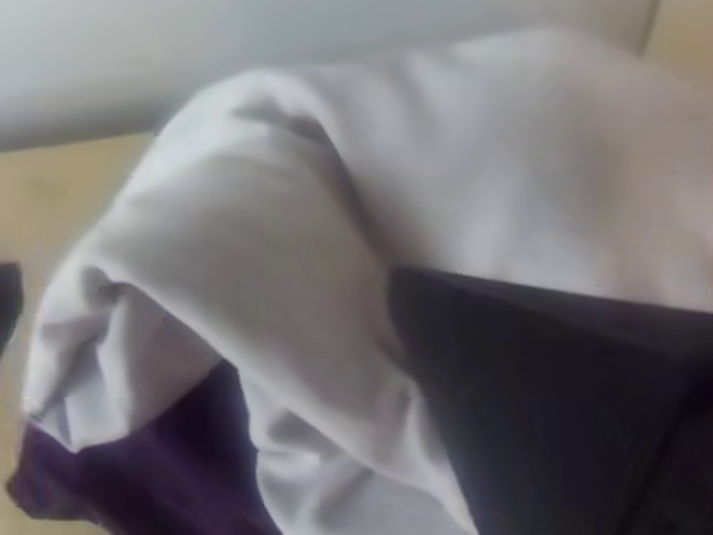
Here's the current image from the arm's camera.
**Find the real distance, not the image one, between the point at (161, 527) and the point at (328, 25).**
around 43.4 centimeters

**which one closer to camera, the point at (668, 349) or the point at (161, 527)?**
the point at (668, 349)

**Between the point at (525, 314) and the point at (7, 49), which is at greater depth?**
the point at (7, 49)

